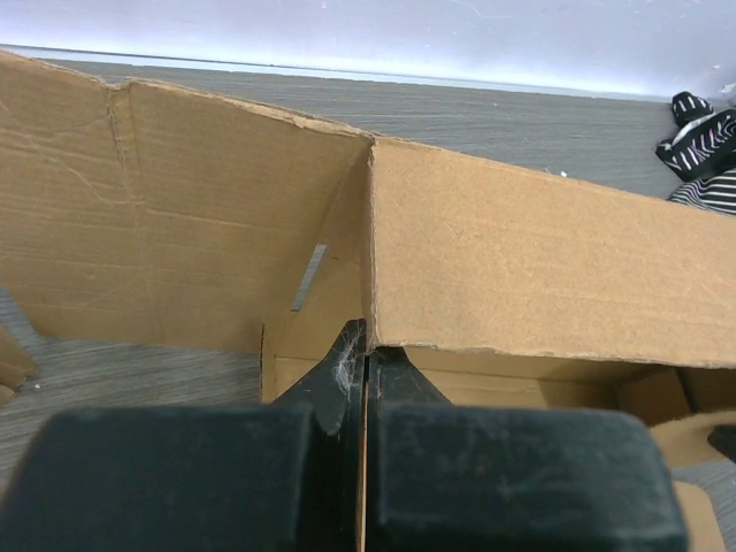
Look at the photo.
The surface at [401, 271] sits 10.9 centimetres from the camera.
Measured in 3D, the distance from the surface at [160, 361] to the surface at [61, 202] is 12.1 centimetres.
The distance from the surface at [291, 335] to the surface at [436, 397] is 16.0 centimetres.
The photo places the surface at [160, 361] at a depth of 24.6 centimetres.
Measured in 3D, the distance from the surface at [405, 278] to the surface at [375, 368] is 2.2 centimetres.
